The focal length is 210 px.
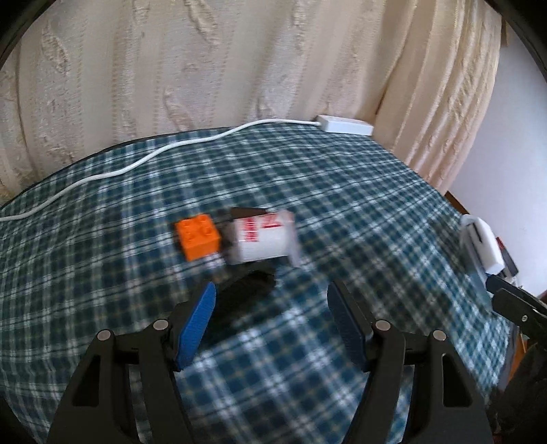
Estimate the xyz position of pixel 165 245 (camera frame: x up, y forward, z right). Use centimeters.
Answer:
(-1.7, 17.7, -9.7)

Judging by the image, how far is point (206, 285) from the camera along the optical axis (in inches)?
3.99

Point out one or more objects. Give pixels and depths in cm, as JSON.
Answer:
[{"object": "orange brick", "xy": [198, 239], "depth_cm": 16.6}]

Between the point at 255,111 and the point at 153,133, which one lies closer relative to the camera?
the point at 153,133

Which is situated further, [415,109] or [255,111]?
[415,109]

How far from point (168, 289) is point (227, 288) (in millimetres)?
51

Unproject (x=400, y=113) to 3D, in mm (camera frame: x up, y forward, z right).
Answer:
(292, 400, 335)

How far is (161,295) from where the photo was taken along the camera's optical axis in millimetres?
145

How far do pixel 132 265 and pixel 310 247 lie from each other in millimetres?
170

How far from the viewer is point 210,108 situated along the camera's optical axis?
0.32 metres

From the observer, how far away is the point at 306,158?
0.32 metres

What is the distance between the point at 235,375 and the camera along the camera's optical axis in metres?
0.12

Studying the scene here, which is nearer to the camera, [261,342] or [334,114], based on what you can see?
[261,342]

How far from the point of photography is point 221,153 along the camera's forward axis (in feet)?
0.97

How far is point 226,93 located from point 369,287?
0.36m

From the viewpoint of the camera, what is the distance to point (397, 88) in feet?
1.20

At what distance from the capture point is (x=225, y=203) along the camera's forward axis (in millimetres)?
226

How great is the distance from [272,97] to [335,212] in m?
0.26
